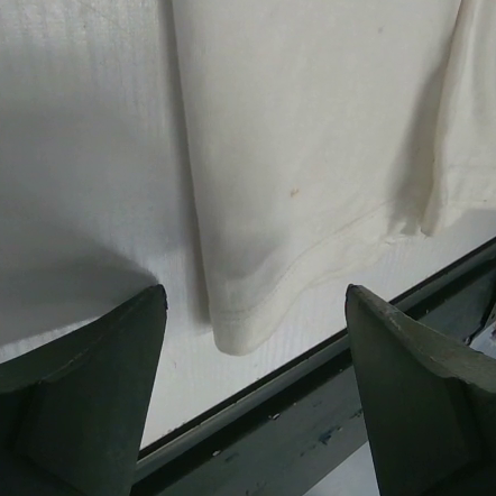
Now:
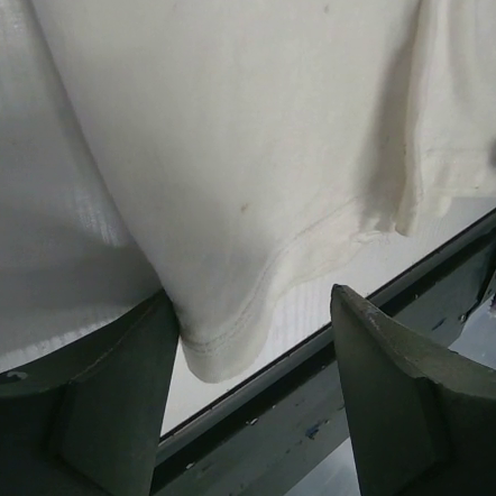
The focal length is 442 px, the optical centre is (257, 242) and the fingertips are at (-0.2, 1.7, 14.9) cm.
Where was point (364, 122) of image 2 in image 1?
[399, 133]
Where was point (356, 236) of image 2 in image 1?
[384, 238]
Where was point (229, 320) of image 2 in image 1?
[263, 294]
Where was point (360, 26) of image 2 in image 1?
[405, 48]
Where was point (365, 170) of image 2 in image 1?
[397, 176]
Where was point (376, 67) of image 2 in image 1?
[413, 85]
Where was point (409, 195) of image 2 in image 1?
[435, 199]
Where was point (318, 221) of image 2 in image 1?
[355, 219]
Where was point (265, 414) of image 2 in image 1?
[286, 411]
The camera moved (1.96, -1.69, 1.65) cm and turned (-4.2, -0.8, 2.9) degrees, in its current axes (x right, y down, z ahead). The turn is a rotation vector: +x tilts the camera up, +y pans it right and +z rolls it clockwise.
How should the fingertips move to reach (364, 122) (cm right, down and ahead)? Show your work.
In image 1: (399, 133)
Lens distortion: small
Without the rotation = (399, 133) rotated by (4.2, 0.8, -2.9) degrees = (402, 90)
Parallax in x = 402 - 364 = 38 px
Pixels from centre = 402 - 257 = 145 px
Depth = (focal length * move right - pixels from centre * move ahead) / parallax = (442 * 1.96 - 145 * 1.65) / 38 = (866.32 - 239.25) / 38 = 627.07 / 38 = 16.5 cm
Right of the camera = (x - centre x) * depth / focal length = (364 - 257) * 16.5 / 442 = 4.0 cm
Down from the camera = (y - centre y) * depth / focal length = (122 - 242) * 16.5 / 442 = -4.5 cm
Offset = (right, down, depth) - fingertips = (4.0, -4.5, 16.5) - (-0.2, 1.7, 14.9) = (4.2, -6.2, 1.6) cm
Would closing now pinch that exact spot? no
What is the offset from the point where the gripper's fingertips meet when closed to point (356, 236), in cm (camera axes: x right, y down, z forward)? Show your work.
In image 1: (384, 238)
Lens distortion: small
Without the rotation = (384, 238) rotated by (4.2, 0.8, -2.9) degrees = (390, 199)
Parallax in y = 199 - 236 = -37 px
Pixels from centre = 199 - 242 = -43 px
Depth = (focal length * move down - pixels from centre * move ahead) / parallax = (442 * (-1.69) - (-43) * 1.65) / (-37) = (-746.98 - (-70.95)) / (-37) = -676.03 / (-37) = 18.3 cm
Right of the camera = (x - centre x) * depth / focal length = (356 - 257) * 18.3 / 442 = 4.1 cm
Down from the camera = (y - centre y) * depth / focal length = (236 - 242) * 18.3 / 442 = -0.2 cm
Offset = (right, down, depth) - fingertips = (4.1, -0.2, 18.3) - (-0.2, 1.7, 14.9) = (4.3, -1.9, 3.4) cm
Would closing now pinch that exact spot? no
